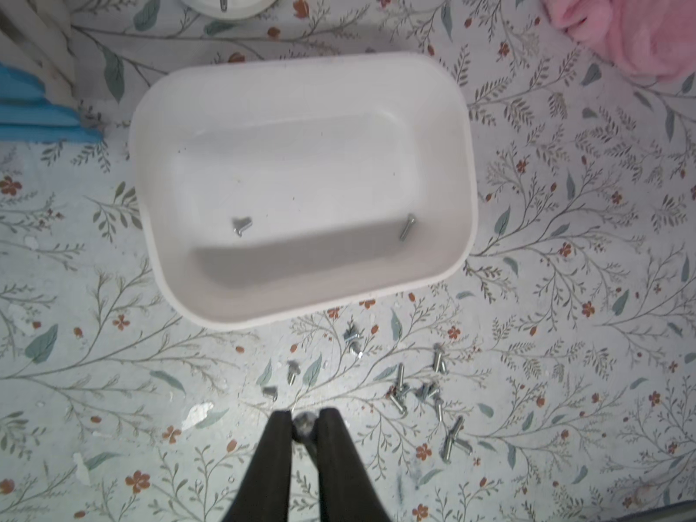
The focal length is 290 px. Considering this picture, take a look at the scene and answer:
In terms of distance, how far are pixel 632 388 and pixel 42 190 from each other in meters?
0.64

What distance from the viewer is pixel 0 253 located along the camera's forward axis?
19.3 centimetres

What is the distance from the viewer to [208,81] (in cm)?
18.0

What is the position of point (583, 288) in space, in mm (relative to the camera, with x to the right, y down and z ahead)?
(261, 28, 364)

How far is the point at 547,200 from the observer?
34.2 cm

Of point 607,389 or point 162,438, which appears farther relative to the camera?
point 607,389

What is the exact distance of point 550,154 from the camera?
33.9 centimetres

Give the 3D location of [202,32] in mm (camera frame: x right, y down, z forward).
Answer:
(-121, -177, 228)

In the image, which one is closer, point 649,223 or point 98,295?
point 98,295

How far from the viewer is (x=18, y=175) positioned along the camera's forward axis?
19.4cm

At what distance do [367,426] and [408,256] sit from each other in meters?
0.16

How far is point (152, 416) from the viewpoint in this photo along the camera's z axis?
23.3cm

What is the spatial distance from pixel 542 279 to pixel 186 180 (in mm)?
373

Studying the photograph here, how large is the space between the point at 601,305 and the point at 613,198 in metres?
0.11

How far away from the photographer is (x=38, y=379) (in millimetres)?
205

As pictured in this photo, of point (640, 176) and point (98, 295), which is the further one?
point (640, 176)

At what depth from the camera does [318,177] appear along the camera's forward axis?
26.0cm
